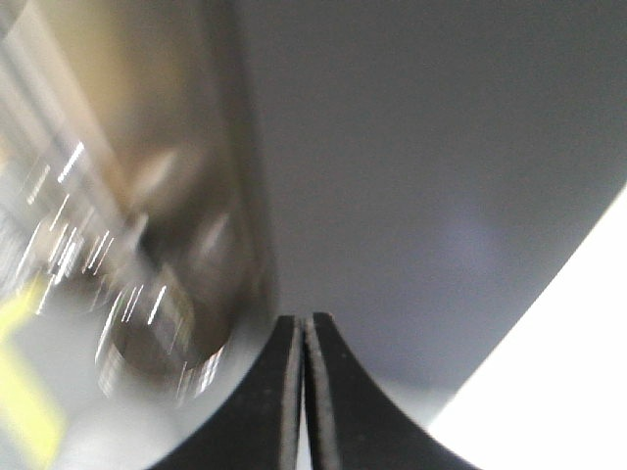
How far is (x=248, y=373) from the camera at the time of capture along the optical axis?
8.1 cm

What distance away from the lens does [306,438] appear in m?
0.10

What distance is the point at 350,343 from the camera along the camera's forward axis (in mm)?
1148

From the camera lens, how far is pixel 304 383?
104mm

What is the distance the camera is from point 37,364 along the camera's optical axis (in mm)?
1586

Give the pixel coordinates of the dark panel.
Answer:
(431, 147)

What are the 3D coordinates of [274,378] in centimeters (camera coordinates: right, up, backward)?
(-0.4, -2.8, -8.1)

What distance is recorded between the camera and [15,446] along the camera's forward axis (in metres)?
1.51

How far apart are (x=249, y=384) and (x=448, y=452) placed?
0.114 feet

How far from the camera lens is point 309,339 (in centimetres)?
9.8

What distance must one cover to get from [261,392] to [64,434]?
5.745 feet

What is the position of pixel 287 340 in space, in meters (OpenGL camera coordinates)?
(-0.002, -0.025, -0.096)

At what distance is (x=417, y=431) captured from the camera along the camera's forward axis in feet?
0.21
